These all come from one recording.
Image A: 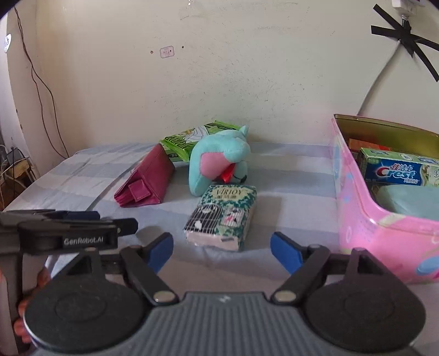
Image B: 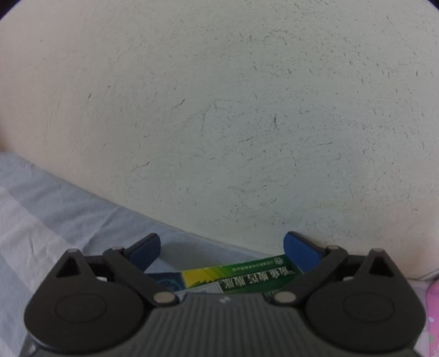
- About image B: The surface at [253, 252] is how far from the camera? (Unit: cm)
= 13.5
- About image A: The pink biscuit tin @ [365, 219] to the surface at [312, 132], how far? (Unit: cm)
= 30.4
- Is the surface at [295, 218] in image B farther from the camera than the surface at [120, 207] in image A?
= Nope
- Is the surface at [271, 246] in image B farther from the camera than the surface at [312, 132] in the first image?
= Nope
